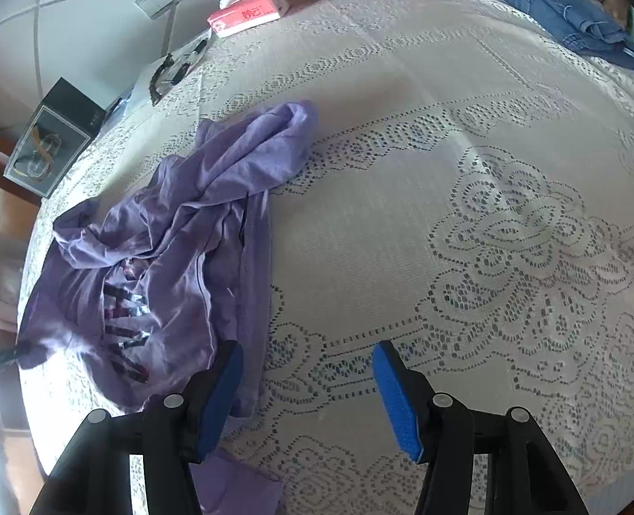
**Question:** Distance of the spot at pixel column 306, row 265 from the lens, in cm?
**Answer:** 17.6 cm

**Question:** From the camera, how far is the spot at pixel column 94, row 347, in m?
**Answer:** 0.203 m

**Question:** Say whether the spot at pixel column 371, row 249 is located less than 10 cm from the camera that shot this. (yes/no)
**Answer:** no

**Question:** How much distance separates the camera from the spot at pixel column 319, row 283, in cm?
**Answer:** 16.9 cm

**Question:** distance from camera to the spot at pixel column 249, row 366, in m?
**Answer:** 0.164 m

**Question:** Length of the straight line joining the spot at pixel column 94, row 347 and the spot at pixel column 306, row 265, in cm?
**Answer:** 23.7 cm

